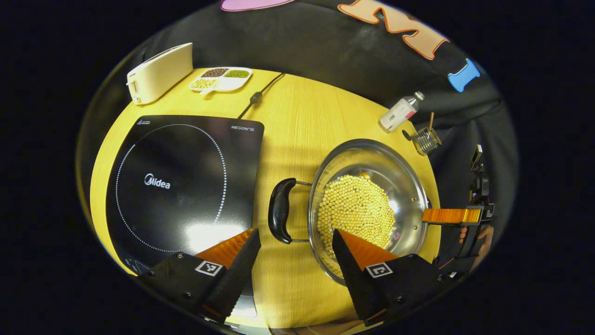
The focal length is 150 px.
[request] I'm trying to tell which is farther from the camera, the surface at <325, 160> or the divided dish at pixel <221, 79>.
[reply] The divided dish at pixel <221, 79>
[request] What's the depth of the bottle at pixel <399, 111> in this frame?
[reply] Approximately 31.2 centimetres
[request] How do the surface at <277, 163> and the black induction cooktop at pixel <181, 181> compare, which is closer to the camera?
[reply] The black induction cooktop at pixel <181, 181>
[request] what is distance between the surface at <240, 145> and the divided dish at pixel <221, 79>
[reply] Approximately 29.3 centimetres
